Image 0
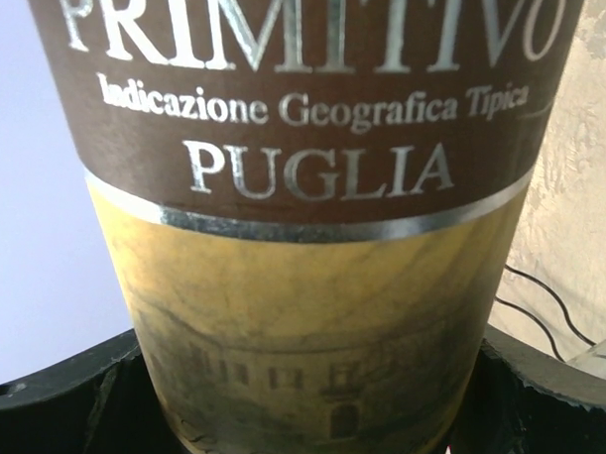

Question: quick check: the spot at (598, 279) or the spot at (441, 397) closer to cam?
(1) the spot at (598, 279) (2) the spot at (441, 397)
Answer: 2

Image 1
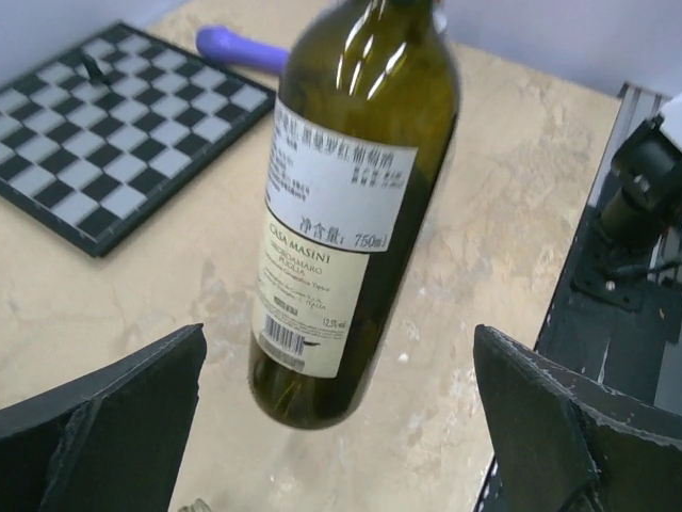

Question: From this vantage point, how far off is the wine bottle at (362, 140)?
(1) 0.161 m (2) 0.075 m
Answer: 1

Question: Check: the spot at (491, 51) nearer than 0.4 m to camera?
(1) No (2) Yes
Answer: 1

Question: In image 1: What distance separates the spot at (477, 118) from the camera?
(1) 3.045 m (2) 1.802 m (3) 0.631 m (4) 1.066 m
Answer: 3

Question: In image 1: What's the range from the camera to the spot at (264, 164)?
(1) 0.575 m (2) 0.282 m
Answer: 1

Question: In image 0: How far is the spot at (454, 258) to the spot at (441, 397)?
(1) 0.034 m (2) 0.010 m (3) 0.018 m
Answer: 1

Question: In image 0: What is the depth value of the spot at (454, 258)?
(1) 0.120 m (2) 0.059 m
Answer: 2

